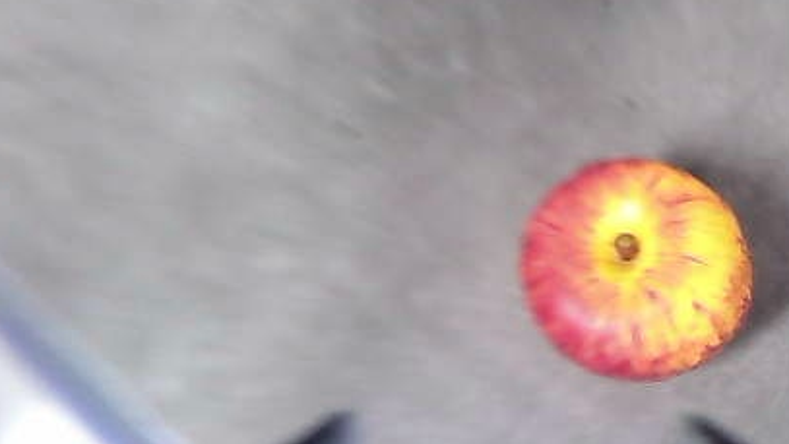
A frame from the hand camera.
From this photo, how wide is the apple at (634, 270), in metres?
0.072 m
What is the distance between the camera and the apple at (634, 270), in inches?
10.3 in
